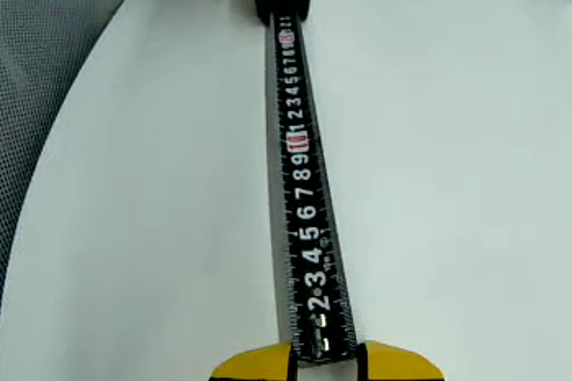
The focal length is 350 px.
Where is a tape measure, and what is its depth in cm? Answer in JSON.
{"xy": [308, 251], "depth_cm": 14.3}
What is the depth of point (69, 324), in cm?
12.2
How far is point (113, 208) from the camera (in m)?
0.16
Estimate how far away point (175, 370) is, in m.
0.12
